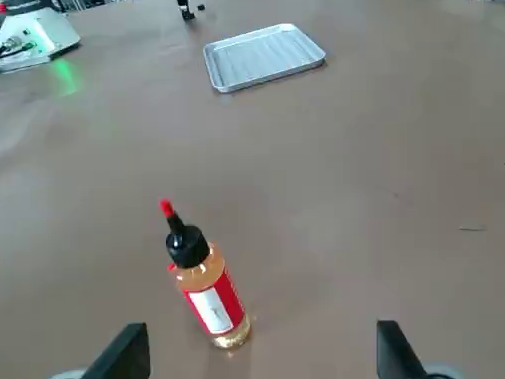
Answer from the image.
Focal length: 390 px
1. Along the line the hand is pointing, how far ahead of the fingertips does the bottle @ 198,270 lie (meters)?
0.076 m
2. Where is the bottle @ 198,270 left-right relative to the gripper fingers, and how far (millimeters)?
left: 45 mm
